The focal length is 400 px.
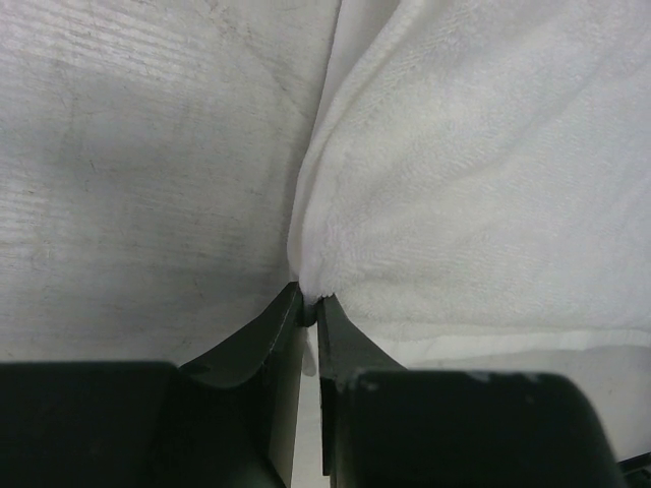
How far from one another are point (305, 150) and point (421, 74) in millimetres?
51

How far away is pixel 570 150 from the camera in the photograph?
0.196 meters

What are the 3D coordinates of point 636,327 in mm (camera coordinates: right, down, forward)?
(242, 61, 306)

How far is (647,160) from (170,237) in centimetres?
26.4

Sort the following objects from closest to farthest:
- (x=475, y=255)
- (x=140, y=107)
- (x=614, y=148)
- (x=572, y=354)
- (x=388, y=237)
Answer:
1. (x=140, y=107)
2. (x=388, y=237)
3. (x=475, y=255)
4. (x=614, y=148)
5. (x=572, y=354)

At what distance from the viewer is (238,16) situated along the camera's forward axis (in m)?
0.123

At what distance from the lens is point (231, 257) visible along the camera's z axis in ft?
0.480

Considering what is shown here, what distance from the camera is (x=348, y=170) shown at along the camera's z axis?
5.83 inches

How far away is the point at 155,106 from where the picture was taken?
12.0 centimetres

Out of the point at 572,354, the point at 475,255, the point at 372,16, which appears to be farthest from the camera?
the point at 572,354

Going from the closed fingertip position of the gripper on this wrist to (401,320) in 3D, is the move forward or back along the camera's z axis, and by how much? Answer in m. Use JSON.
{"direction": "forward", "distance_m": 0.030}

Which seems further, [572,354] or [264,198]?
[572,354]

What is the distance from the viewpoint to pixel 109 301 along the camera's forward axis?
0.429 ft

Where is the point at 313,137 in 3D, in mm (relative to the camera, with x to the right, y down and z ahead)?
(-3, -40, 143)

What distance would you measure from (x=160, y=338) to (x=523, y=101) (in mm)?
172

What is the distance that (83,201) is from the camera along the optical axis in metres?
0.119

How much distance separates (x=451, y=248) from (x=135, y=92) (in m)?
0.134

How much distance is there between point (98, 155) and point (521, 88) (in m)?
0.160

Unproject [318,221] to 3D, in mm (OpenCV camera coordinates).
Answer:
(-2, -10, 150)

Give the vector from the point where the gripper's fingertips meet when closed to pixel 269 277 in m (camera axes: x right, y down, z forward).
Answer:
(-0.016, -0.006, 0.007)

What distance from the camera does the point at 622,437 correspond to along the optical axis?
0.401 meters

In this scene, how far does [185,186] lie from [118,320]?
51mm

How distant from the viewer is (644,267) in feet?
0.886

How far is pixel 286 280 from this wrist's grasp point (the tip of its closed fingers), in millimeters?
15

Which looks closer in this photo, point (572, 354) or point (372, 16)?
point (372, 16)

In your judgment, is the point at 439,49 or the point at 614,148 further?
the point at 614,148

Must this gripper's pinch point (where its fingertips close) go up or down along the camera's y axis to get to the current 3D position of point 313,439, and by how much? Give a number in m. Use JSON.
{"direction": "down", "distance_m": 0.077}
